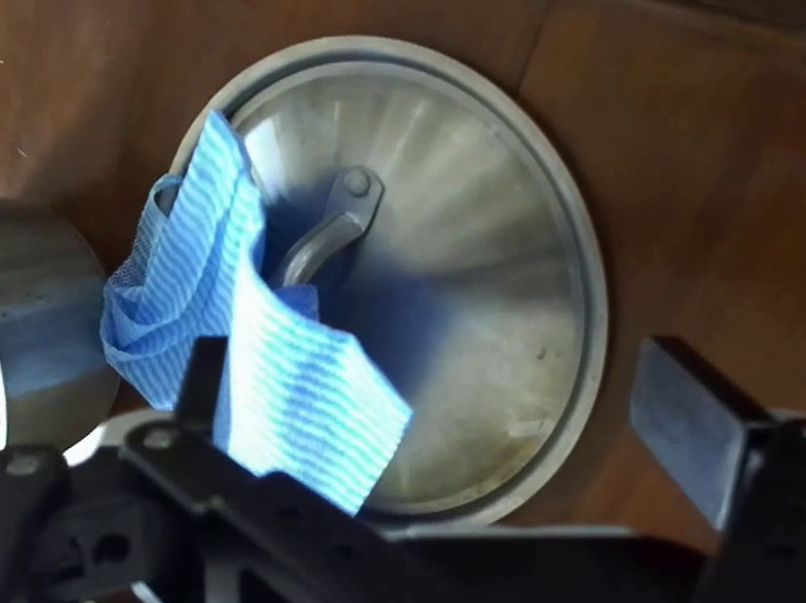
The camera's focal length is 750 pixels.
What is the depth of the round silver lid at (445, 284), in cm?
27.2
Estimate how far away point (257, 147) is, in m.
0.309
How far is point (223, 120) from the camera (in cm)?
25.8
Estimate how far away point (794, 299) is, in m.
0.218
